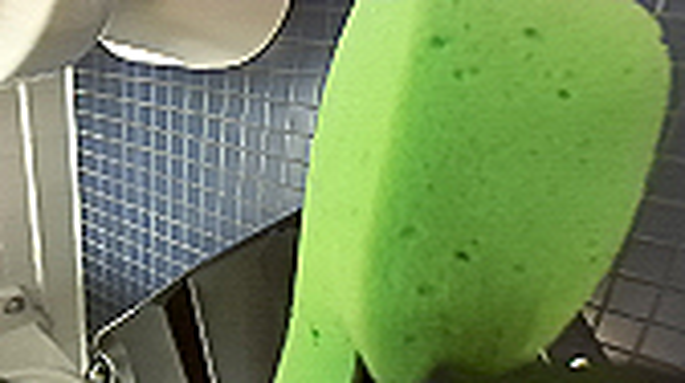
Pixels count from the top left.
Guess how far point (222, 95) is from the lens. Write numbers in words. seventy-two centimetres
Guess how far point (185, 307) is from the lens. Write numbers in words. fifty centimetres
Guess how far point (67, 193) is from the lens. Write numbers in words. ninety-nine centimetres
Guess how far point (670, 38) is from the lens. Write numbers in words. forty-two centimetres
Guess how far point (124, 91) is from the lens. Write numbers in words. eighty-four centimetres
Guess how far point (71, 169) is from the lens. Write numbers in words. ninety-eight centimetres
